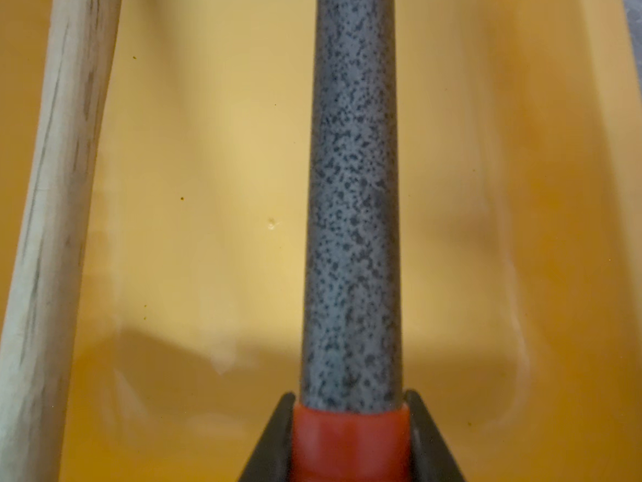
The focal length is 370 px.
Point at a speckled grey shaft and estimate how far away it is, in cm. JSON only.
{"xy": [353, 331], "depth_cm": 7.1}
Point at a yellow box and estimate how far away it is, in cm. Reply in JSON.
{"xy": [178, 390], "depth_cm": 17.8}
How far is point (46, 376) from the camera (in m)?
0.122
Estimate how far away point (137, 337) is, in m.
0.186
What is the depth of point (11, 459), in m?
0.113
